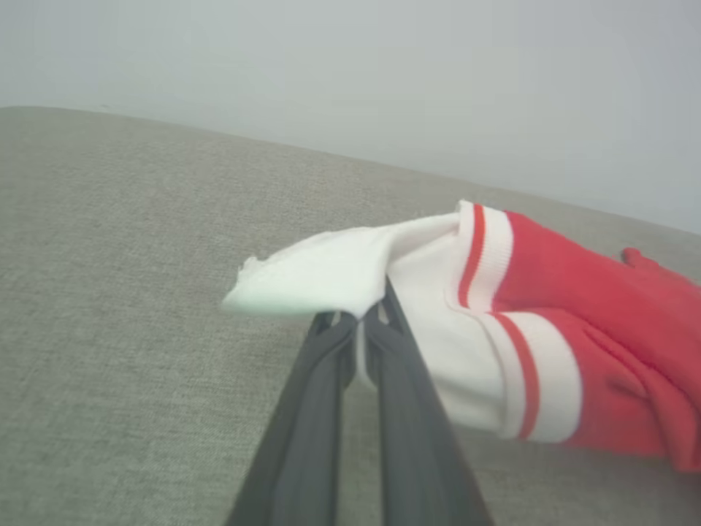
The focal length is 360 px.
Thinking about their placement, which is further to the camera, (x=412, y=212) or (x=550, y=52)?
(x=550, y=52)

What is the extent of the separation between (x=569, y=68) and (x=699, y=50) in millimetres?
198

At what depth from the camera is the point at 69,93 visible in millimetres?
518

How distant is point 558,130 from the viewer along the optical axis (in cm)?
52.8

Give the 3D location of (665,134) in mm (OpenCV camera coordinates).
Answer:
(519, -211, 526)

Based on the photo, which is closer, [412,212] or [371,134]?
[412,212]

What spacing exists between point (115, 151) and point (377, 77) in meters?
0.344

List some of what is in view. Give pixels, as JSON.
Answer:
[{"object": "white cloth", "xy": [320, 274]}]

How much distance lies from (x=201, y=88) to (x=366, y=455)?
1.747 ft

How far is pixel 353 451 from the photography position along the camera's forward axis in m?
0.152

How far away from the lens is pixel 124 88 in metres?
0.511

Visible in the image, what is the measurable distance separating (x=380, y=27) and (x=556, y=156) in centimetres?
34.7

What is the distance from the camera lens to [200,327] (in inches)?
7.22

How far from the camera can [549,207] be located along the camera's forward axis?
1.240 ft

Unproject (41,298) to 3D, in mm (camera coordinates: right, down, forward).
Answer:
(-153, 18, 181)

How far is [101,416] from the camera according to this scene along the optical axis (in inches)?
5.82

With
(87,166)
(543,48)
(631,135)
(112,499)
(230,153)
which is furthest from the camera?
(631,135)

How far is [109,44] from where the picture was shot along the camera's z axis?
475mm
